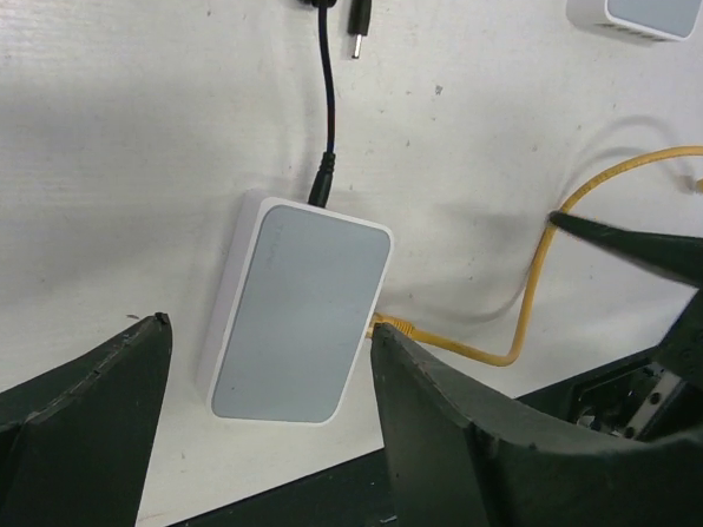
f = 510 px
Along the direction of approach, how far does the black plug at [360, 18] lie ahead of the tips, in cm? Number only. 14.2
To grab the black plug at [360, 18], do I steer left or right? right
